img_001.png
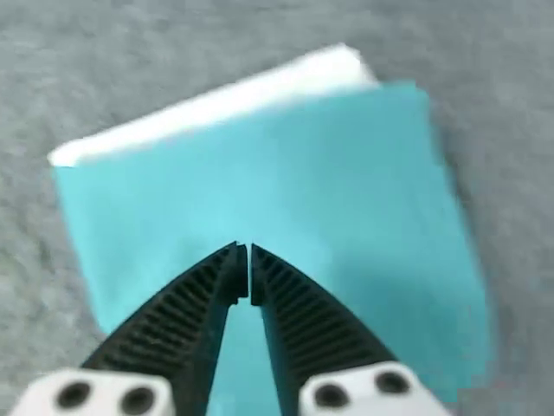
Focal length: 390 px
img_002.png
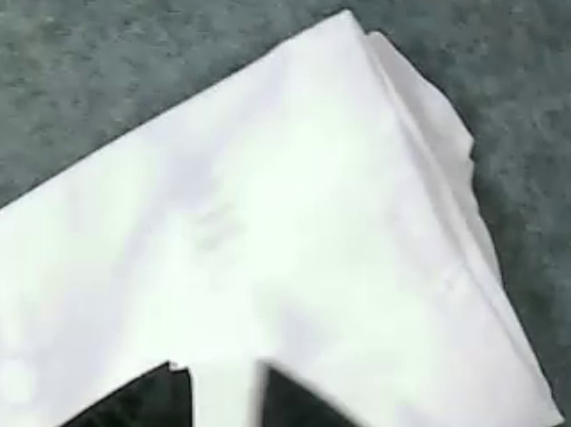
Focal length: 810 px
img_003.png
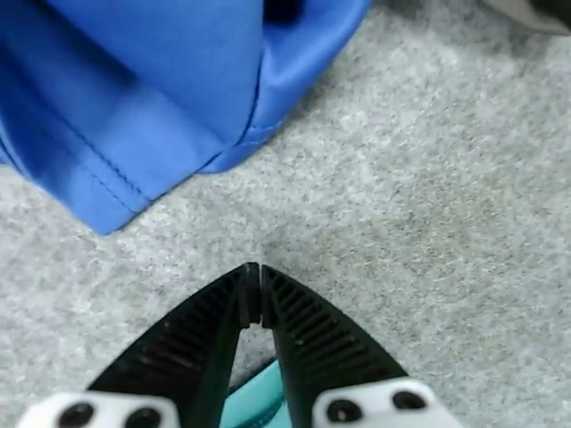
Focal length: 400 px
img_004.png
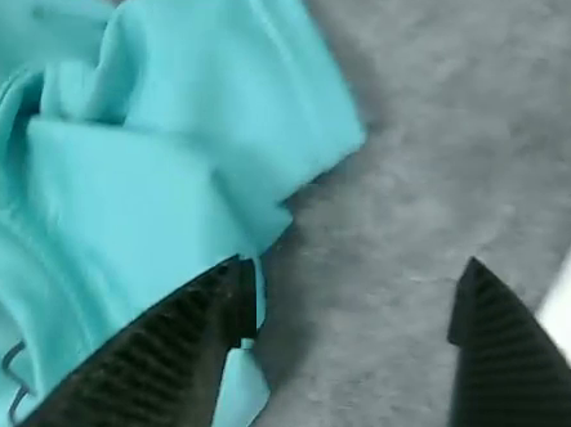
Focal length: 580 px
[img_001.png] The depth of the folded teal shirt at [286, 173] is 19.7 cm.
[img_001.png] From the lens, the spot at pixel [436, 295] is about 19.3 cm away.
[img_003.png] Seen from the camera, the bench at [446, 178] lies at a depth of 13.1 cm.
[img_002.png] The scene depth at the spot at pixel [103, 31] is 27.6 cm.
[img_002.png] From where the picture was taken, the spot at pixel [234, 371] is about 24.5 cm away.
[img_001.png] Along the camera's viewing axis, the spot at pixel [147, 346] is 8.8 cm out.
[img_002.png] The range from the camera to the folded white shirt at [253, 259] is 24.7 cm.
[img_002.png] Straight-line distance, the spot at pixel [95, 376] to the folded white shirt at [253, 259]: 6.2 cm.
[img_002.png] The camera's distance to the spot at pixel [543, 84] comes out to 27.0 cm.
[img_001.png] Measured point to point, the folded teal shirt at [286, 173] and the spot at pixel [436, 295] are 9.5 cm apart.
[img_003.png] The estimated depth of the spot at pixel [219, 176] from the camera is 12.7 cm.
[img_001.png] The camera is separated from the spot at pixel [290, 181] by 19.6 cm.
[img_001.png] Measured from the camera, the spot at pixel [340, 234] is 19.4 cm away.
